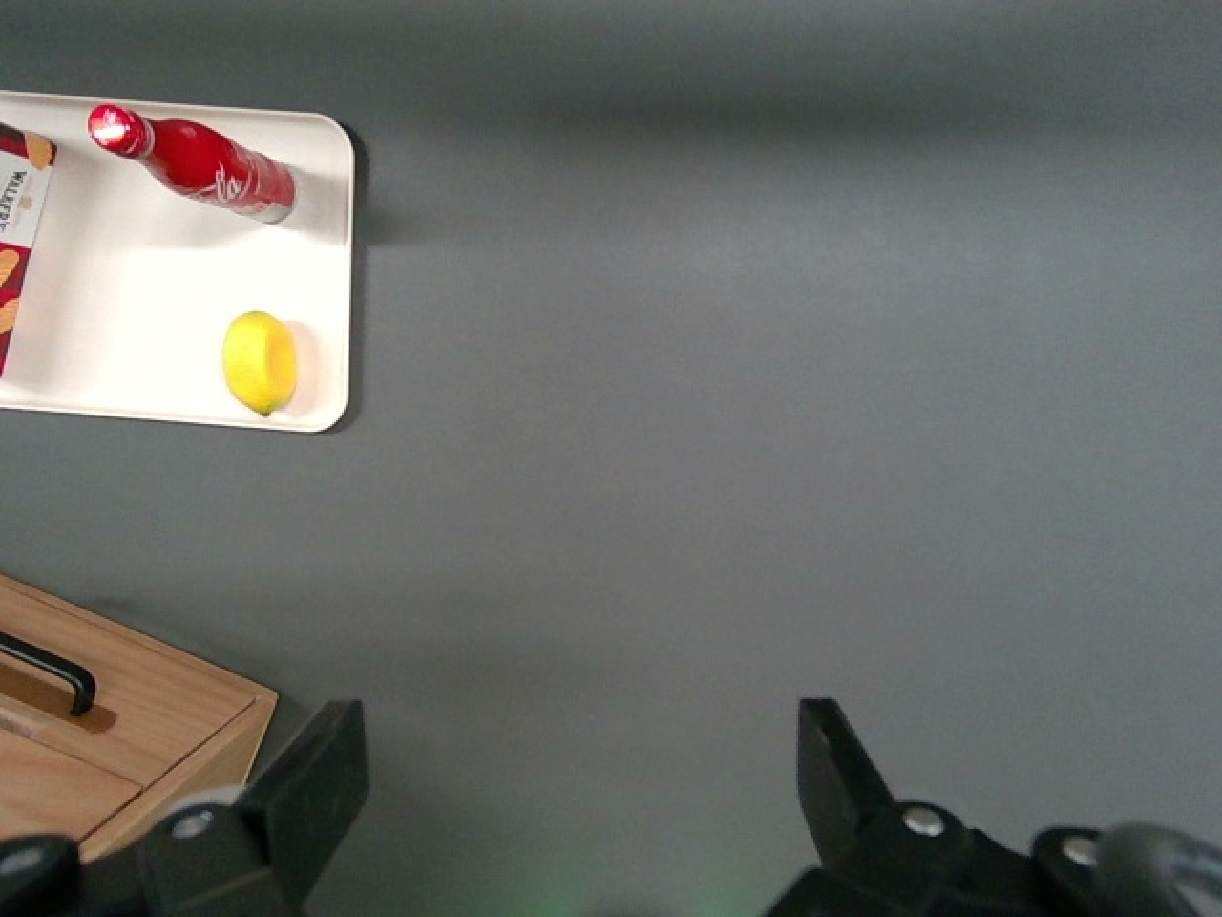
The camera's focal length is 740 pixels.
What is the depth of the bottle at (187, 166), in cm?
52.1
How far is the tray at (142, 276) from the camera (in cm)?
65.4
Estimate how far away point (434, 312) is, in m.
0.633
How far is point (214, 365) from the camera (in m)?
0.642
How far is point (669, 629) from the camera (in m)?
0.665
